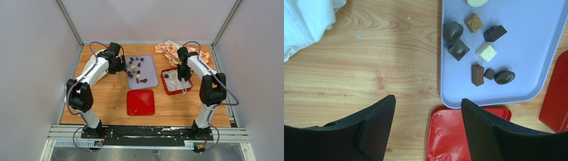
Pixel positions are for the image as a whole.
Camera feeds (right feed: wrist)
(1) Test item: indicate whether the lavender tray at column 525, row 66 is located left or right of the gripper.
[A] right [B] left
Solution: [A]
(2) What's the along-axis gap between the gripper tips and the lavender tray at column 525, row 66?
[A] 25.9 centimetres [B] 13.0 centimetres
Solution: [B]
